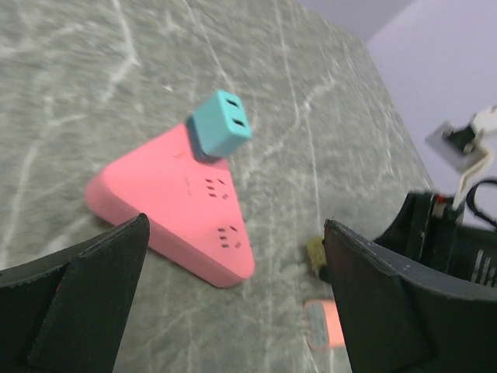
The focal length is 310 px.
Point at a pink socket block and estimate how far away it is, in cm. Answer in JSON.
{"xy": [187, 198], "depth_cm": 22.1}
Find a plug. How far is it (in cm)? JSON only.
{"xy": [218, 126], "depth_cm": 22.6}
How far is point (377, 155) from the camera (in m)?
0.546
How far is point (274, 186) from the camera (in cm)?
34.3
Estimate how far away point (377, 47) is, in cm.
77.9
